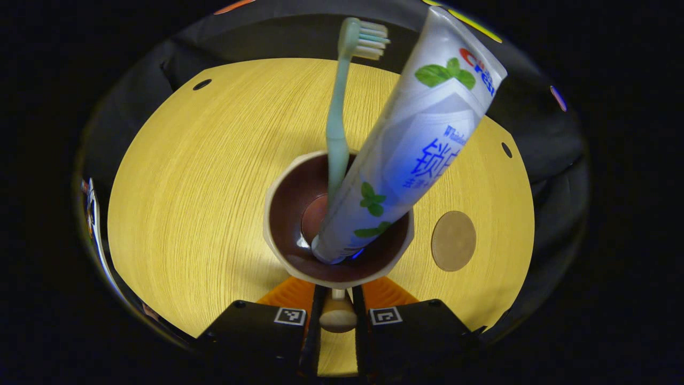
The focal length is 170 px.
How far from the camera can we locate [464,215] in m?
0.270

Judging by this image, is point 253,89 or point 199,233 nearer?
point 199,233

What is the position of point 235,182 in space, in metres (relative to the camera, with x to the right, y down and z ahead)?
(-0.168, -0.023, 0.235)

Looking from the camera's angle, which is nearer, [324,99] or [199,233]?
[199,233]

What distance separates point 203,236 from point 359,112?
0.377m

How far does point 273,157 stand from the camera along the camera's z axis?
0.253 meters

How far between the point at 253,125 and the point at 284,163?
0.380ft

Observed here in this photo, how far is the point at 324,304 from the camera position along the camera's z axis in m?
0.084

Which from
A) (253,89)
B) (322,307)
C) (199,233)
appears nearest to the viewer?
(322,307)

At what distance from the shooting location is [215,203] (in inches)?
8.70

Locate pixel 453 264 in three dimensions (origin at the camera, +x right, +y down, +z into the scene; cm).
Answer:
(21.1, 14.6, 24.4)

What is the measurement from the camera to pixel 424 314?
5.7 centimetres

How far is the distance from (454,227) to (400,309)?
264mm

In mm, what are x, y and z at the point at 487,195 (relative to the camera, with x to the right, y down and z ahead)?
(346, 1, 296)

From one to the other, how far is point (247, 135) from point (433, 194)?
353 mm

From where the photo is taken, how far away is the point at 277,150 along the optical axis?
257 mm

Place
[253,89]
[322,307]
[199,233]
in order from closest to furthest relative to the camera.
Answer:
[322,307], [199,233], [253,89]

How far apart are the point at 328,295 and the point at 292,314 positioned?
3.7cm

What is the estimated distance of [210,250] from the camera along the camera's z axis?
0.662ft

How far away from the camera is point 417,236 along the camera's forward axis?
9.83 inches

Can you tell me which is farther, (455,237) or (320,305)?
(455,237)

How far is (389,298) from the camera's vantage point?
8.1 centimetres

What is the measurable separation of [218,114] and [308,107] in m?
0.204
